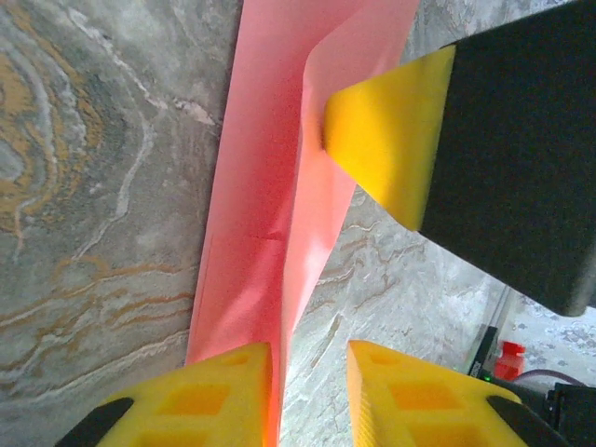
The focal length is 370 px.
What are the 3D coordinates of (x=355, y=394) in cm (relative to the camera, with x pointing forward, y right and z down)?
(7.9, 1.1, 3.7)

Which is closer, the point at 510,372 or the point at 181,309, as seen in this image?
the point at 181,309

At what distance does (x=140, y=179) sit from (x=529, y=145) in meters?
0.07

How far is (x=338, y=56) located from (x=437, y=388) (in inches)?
3.94

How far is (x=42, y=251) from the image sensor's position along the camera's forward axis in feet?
0.21

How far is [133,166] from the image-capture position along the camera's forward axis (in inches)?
2.94

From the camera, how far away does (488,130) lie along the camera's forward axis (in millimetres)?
64

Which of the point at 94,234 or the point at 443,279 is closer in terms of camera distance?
the point at 94,234

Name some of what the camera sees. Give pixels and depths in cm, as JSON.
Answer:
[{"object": "marble", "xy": [121, 223], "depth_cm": 7.4}]

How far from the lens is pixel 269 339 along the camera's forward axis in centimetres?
10.9

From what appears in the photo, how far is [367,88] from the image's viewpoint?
8.0cm

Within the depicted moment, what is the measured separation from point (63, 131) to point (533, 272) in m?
0.09

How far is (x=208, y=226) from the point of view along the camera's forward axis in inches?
3.59

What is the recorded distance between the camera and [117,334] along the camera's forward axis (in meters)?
0.08

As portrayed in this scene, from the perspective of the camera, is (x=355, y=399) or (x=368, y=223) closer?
(x=355, y=399)

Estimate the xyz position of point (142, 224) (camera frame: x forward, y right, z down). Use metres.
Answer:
(0.078, -0.034, 0.000)

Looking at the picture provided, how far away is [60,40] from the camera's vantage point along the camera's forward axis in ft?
0.20

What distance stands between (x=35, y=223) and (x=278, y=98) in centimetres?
6.6
